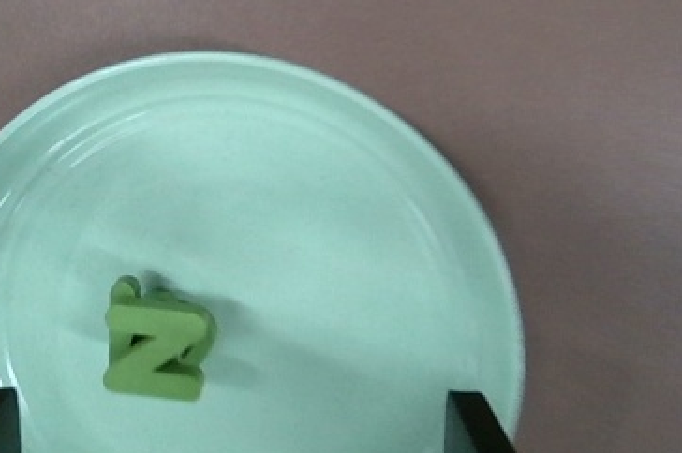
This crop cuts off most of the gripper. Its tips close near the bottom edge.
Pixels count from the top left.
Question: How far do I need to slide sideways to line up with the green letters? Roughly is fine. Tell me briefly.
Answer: 3 cm to the left.

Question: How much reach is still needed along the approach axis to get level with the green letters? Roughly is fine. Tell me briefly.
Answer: Roughly 8 cm ahead of the tips.

